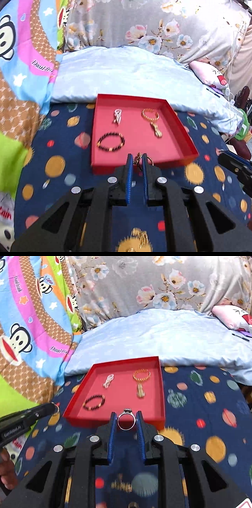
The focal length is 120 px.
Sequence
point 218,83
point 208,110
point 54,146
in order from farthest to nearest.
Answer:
point 218,83
point 208,110
point 54,146

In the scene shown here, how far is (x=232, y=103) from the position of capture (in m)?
0.59

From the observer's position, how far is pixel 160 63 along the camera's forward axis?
2.880 ft

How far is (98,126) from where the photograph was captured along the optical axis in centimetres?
32.5

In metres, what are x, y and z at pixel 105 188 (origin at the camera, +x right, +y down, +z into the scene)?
(-0.013, 0.038, 0.065)

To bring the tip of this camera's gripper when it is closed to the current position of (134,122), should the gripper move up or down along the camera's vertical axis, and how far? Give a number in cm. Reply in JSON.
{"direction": "up", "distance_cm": 4.4}

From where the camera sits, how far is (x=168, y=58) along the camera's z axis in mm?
997

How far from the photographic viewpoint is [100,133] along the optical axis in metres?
0.31

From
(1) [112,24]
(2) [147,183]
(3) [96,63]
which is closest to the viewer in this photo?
(2) [147,183]

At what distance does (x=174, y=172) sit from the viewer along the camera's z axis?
253 millimetres

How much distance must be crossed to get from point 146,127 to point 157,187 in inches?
11.44

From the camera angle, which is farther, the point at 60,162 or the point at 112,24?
the point at 112,24

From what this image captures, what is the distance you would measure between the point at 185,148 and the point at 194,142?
8.2 cm

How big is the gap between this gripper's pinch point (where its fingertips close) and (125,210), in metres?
0.13

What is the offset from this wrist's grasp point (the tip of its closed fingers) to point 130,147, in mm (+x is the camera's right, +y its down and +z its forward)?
(0, 18, 163)

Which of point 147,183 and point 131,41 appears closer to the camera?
point 147,183

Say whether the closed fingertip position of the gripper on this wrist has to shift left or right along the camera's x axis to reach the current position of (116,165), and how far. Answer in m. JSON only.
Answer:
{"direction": "left", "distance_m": 0.029}

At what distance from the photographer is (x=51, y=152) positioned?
0.798 feet

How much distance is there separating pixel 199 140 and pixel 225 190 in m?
0.20

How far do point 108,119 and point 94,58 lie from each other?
561 millimetres

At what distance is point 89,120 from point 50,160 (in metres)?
0.16

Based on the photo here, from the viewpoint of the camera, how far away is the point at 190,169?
264 millimetres

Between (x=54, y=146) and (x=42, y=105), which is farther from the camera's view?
(x=42, y=105)

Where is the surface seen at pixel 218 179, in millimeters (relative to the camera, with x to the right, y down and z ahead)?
(265, 158, 243)

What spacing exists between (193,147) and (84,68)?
1.861 ft

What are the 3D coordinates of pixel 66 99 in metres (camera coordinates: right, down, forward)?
(-0.198, -0.088, 0.353)

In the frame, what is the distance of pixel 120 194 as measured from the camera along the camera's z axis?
0.07 meters
